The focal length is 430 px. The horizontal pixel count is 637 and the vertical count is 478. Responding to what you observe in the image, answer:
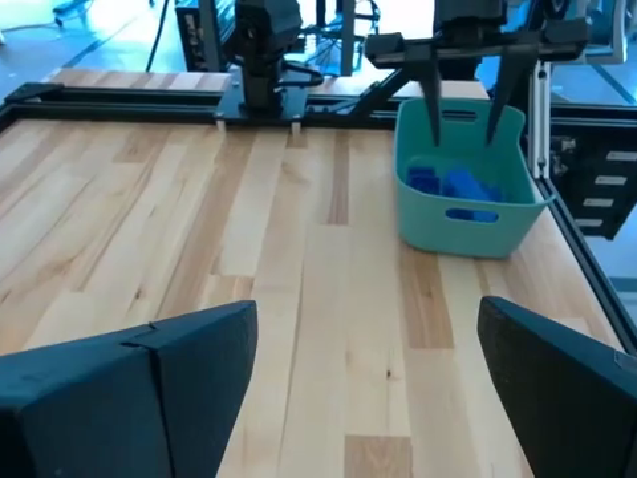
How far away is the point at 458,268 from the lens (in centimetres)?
41.8

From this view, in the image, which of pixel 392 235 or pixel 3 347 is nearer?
pixel 3 347

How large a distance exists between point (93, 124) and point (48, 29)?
3.51 metres

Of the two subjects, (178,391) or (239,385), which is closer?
(178,391)

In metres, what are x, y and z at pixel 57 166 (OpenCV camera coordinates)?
(-0.328, -0.091, 0.547)

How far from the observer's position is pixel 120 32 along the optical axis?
10.698 ft

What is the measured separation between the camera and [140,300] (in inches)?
15.31

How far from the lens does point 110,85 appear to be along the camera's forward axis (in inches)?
27.61

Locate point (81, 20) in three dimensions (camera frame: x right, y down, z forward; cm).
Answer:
(-190.0, -175.4, 348.5)

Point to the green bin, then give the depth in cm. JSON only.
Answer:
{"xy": [465, 229], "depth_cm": 39.6}

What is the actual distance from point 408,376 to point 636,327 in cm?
21.1

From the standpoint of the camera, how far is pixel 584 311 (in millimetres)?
379

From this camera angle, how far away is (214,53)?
6.331 ft

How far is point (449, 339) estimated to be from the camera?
358mm

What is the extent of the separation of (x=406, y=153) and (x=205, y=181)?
250 millimetres

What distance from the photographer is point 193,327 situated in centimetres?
8.0

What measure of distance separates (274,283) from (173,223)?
14.4 centimetres

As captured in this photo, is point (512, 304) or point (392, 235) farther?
point (392, 235)
